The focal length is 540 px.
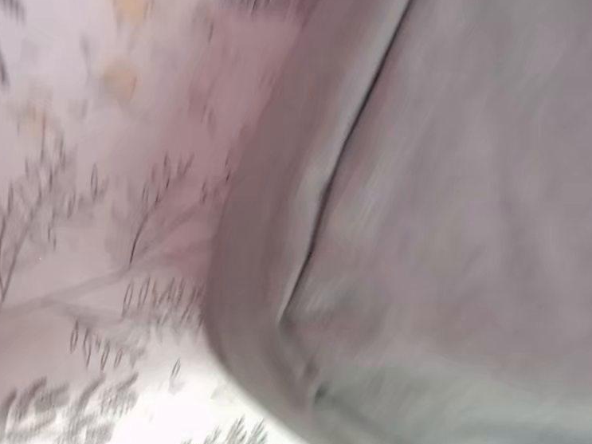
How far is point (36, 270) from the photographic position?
0.157 meters

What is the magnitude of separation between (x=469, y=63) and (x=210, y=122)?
8.5 cm

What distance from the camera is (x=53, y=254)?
0.160 m

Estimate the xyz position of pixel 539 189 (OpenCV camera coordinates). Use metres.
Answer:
(0.054, -0.006, 0.132)

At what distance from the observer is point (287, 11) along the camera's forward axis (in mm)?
208

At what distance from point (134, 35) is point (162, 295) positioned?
0.081m

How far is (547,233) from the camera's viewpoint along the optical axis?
0.422ft

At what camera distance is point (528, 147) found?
136 mm

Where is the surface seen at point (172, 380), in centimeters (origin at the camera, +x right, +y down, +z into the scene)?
(-4.2, 5.1, 17.3)

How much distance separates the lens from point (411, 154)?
13.5cm

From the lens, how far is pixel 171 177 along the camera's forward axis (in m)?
0.181

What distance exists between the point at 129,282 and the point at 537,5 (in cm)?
13.4

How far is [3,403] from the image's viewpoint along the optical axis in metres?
0.148

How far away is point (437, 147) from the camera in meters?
0.136

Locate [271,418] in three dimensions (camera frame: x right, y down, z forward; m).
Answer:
(-0.009, 0.066, 0.184)

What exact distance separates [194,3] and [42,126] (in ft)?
0.216

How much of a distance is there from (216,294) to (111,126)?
0.203ft
